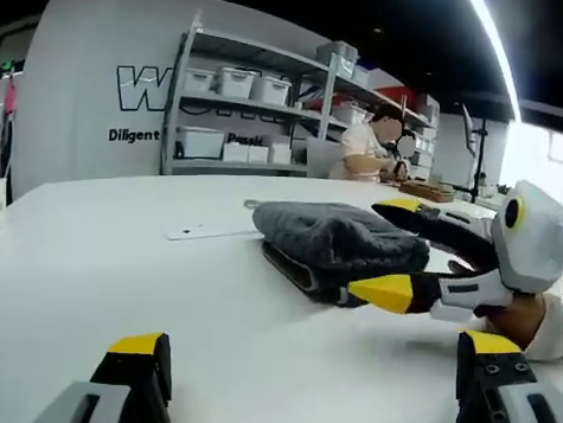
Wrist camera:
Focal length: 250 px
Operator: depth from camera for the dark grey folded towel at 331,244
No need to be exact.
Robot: About 21 centimeters
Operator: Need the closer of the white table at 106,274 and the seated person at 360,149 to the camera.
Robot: The white table
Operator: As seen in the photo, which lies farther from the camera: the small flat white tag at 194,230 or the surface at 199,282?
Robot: The small flat white tag at 194,230
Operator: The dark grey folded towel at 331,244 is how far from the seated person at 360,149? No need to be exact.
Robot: About 141 centimeters
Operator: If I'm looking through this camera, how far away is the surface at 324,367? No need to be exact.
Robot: About 14 centimeters
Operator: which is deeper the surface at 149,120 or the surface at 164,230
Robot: The surface at 149,120
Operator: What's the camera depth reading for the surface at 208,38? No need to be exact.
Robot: About 173 centimeters
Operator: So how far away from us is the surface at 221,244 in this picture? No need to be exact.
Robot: About 33 centimeters
